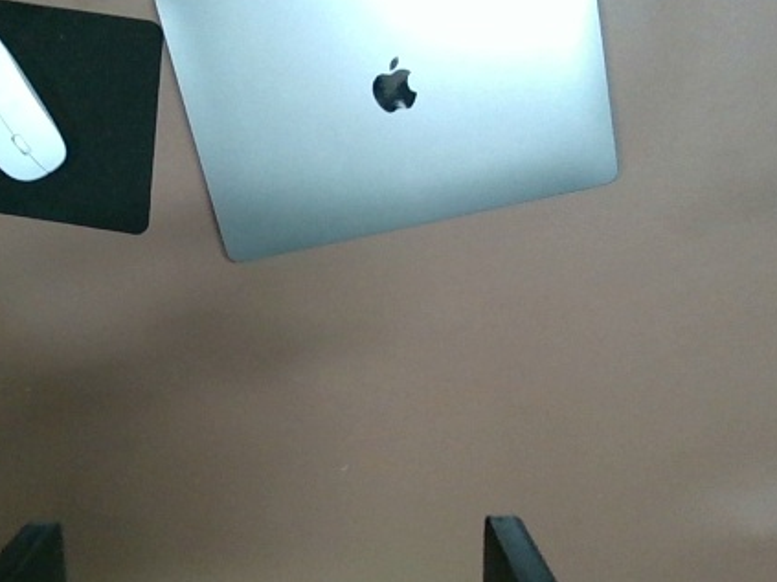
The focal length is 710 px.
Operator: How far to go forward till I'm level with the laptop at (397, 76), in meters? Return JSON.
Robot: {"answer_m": 0.367}
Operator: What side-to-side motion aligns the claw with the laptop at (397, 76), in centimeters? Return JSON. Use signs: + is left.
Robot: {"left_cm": -6.3}
